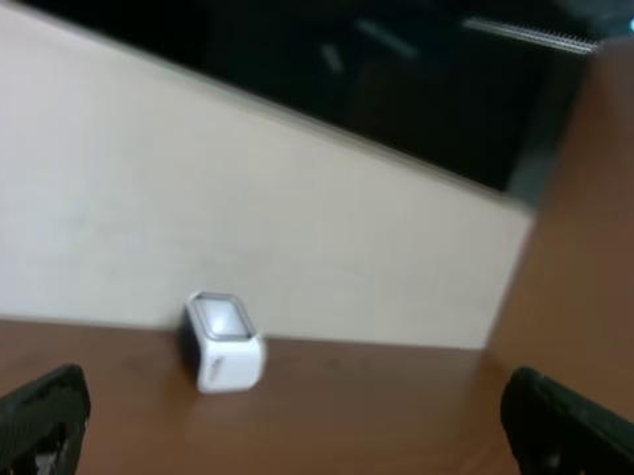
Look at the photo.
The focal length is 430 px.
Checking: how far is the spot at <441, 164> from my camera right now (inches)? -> It's 36.2in away.
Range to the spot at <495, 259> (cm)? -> The spot at <495, 259> sits about 104.4cm away.
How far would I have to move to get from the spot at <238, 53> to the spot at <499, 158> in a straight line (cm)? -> Roughly 65.5cm in a straight line.
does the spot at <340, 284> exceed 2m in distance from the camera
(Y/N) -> N
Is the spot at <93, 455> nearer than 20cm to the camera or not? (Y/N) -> N
